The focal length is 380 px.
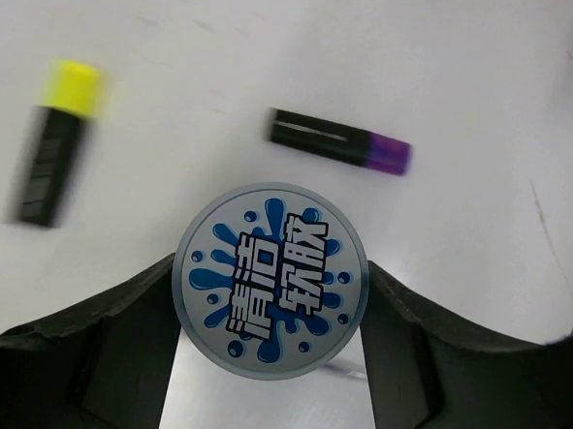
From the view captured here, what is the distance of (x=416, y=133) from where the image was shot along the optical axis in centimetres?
30.0

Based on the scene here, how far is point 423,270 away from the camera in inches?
11.14

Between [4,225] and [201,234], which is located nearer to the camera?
[201,234]

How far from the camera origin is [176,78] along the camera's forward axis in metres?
0.267

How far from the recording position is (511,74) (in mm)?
330

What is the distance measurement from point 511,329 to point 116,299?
0.301 meters

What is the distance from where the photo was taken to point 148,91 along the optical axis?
261 millimetres

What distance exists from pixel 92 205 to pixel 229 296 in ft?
0.579

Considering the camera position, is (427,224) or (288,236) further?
(427,224)

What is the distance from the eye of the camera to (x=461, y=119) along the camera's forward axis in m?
0.311

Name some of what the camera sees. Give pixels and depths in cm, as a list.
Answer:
- round blue-white tape roll [270, 280]: 10.8 cm
- yellow-capped highlighter [54, 142]: 23.0 cm
- purple-capped highlighter [340, 142]: 27.0 cm

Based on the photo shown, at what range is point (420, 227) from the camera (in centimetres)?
28.8

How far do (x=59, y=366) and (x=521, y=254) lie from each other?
331 mm

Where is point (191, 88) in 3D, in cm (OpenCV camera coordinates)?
(-6.6, -8.8, 26.8)

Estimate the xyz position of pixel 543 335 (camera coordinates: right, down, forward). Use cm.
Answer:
(20.4, 9.6, 29.7)

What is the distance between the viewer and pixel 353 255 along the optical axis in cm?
11.5

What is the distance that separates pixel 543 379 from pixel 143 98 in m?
0.269

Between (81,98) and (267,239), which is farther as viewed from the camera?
(81,98)
